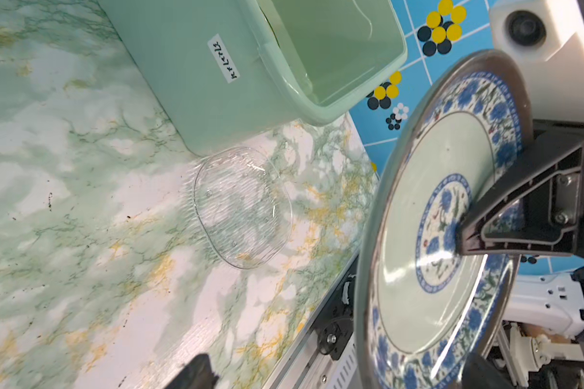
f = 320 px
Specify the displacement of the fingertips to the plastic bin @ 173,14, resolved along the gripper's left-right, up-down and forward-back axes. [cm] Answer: 14.6 centimetres to the left, 8.4 centimetres up and 27.3 centimetres forward
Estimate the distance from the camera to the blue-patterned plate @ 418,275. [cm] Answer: 14.1 centimetres
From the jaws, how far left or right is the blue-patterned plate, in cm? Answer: 3.7 centimetres to the right
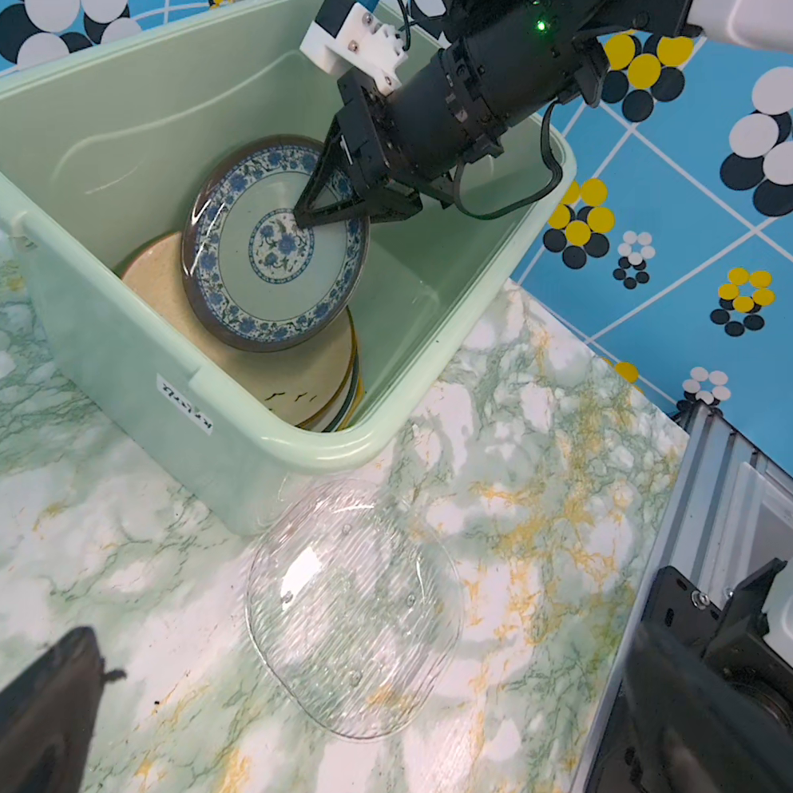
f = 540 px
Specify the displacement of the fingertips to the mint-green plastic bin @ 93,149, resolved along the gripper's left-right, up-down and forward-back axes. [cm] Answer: 15.8 centimetres to the left, 4.2 centimetres up and 28.0 centimetres forward
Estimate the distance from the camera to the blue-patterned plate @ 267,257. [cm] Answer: 38.4 centimetres
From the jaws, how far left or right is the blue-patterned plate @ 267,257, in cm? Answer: 6.3 centimetres to the left
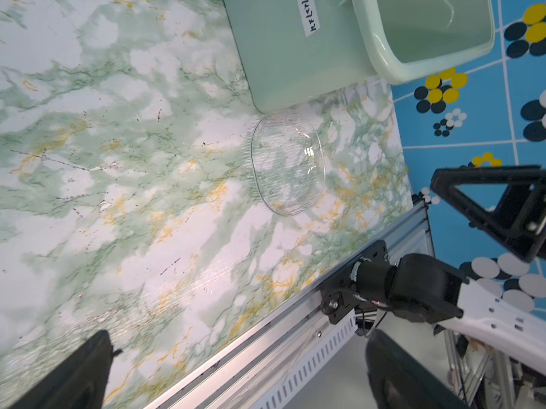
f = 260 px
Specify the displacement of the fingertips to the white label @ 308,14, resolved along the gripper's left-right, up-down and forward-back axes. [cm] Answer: 7.3 centimetres to the right, 12.0 centimetres up and 24.2 centimetres forward
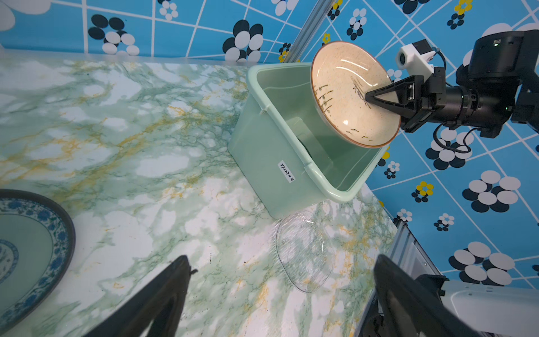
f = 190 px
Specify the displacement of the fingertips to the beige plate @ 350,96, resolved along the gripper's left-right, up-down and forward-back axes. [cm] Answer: 12.2 centimetres to the right, 2.9 centimetres up and 26.8 centimetres forward
